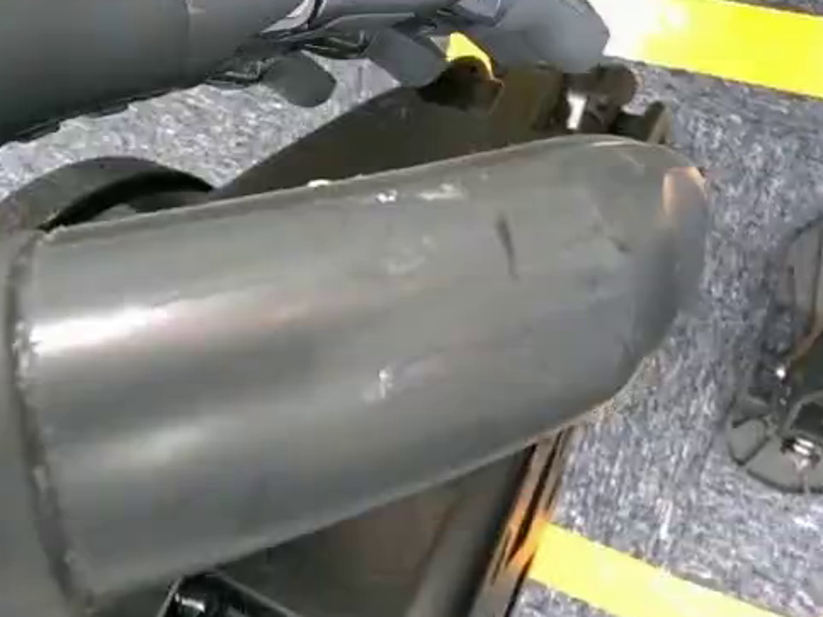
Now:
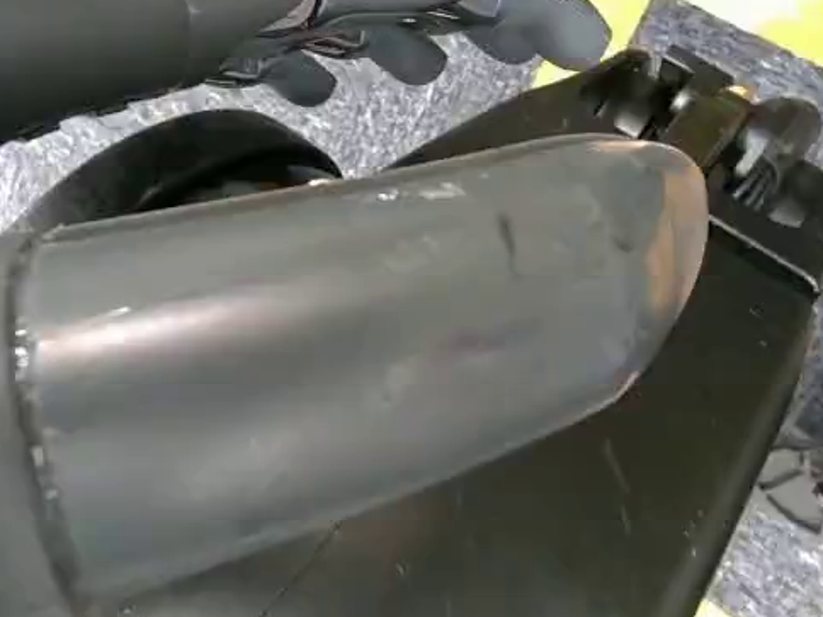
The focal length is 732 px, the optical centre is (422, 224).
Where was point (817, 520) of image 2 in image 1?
[798, 481]
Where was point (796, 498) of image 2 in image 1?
[772, 465]
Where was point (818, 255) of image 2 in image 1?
hidden
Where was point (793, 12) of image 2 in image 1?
[635, 28]
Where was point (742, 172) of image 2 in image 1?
[572, 127]
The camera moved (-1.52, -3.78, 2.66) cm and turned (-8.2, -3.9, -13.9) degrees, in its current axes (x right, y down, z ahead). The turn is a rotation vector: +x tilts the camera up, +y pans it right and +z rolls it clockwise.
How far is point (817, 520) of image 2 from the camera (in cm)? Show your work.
Same point in image 1: (798, 481)
Lens distortion: small
Corrected for the turn = (798, 481) rotated by (8.2, 3.9, 13.9) degrees = (782, 462)
Disparity in y = 462 − 520 = -58 px
Pixels from centre = 462 − 224 = 238 px
Depth = (focal length × move down − pixels from centre × move ahead) ÷ disparity = (732 × (-3.78) − 238 × 2.66) ÷ (-58) = (-2766.96 − 633.08) ÷ (-58) = -3400.04 ÷ (-58) = 58.6 cm
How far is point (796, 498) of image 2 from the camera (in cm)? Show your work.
Same point in image 1: (772, 465)
Lens distortion: small
Corrected for the turn = (772, 465) rotated by (8.2, 3.9, 13.9) degrees = (762, 441)
Disparity in y = 441 − 498 = -57 px
Pixels from centre = 441 − 224 = 217 px
Depth = (focal length × move down − pixels from centre × move ahead) ÷ disparity = (732 × (-3.78) − 217 × 2.66) ÷ (-57) = (-2766.96 − 577.22) ÷ (-57) = -3344.18 ÷ (-57) = 58.7 cm
